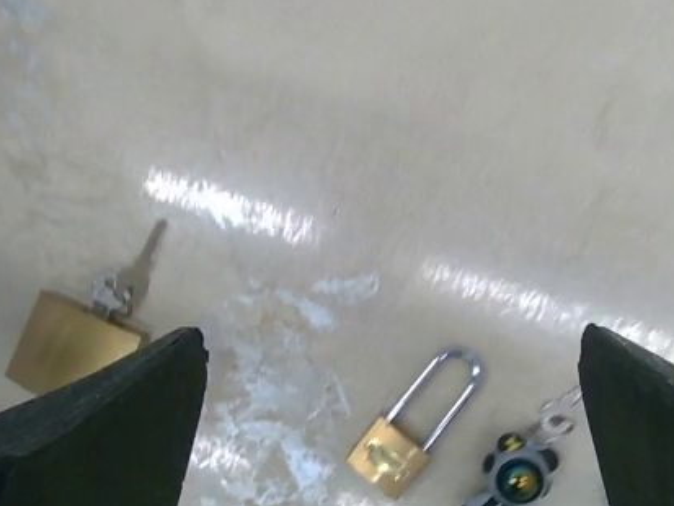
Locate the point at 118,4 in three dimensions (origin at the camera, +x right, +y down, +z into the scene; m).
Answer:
(-0.113, -0.129, 0.346)

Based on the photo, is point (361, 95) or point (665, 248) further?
point (361, 95)

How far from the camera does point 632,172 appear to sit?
291 millimetres

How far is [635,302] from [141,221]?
242mm

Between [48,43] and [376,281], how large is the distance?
21.4 cm

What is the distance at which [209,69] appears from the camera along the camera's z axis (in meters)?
0.333

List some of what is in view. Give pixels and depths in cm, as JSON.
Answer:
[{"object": "bear-shaped keychain", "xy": [509, 492], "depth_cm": 26.7}, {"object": "small brass padlock", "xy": [392, 454], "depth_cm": 29.3}]

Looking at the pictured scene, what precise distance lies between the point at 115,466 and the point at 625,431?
88 millimetres

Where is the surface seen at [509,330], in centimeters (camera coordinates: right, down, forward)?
(8.1, 3.6, 29.3)

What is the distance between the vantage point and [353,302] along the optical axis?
307mm

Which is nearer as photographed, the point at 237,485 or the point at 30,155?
the point at 237,485

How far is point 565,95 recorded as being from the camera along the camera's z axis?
0.300 meters

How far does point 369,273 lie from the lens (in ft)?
1.009

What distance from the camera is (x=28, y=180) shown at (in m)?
0.343

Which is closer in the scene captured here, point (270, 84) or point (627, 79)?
point (627, 79)

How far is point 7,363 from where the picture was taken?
1.098ft

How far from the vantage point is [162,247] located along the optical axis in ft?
1.072

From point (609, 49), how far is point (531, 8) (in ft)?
0.141
